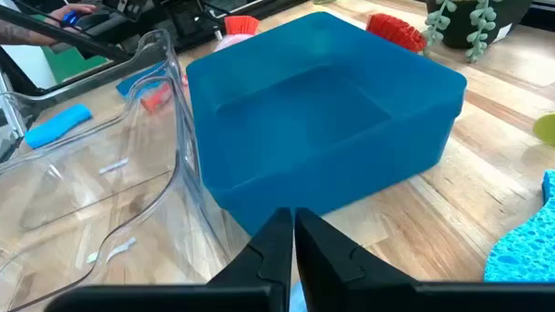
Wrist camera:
Prompt: Going by the picture from the wrist, should the gripper shift up or shift down to point at the blue sponge at (524, 255)? Reply in plain English.
Response: Direction: down.

Prompt: left shift needed to align gripper with the blue sponge at (524, 255)? (Y/N)
Response: N

Prompt: From the fingertips, how far forward (along the gripper axis) is the blue sponge at (524, 255)? Round it. Reply in plain English.
Response: Estimated 0.04 metres.

